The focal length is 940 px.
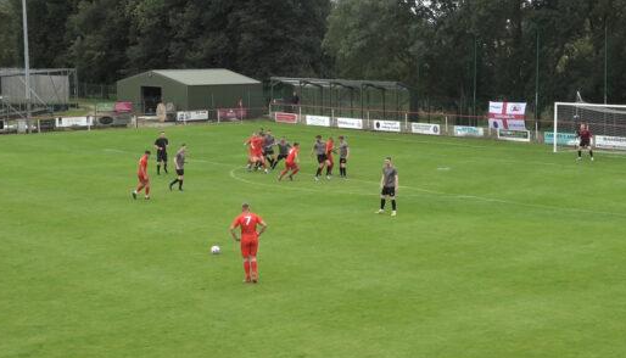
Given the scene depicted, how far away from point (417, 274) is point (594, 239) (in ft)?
23.1

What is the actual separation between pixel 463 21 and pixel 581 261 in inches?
1803

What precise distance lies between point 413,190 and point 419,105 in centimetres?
3396

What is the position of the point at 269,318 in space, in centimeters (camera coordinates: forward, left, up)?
(1871, 86, -277)

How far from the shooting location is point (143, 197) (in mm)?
35287

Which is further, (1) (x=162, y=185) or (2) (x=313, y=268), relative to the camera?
(1) (x=162, y=185)

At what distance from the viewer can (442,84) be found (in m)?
71.4

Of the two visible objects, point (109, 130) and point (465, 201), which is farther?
point (109, 130)

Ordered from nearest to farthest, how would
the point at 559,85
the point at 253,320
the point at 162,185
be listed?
the point at 253,320, the point at 162,185, the point at 559,85

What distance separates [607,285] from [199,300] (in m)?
9.11

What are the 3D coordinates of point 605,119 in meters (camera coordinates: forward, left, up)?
(54.05, -17.14, 3.46)

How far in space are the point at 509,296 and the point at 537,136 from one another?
3925 centimetres

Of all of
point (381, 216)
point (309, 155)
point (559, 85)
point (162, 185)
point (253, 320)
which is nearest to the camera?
point (253, 320)

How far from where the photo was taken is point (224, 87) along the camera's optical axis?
78011 millimetres

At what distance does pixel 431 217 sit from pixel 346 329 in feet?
43.4

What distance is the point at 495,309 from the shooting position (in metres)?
19.0

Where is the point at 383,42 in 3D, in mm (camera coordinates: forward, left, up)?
(70992, -5331, 10436)

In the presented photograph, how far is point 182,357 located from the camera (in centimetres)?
1639

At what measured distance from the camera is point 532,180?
40.1 meters

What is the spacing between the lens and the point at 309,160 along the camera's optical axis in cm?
4880

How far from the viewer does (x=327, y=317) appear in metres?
18.7

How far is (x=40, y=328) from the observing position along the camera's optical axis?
18246mm
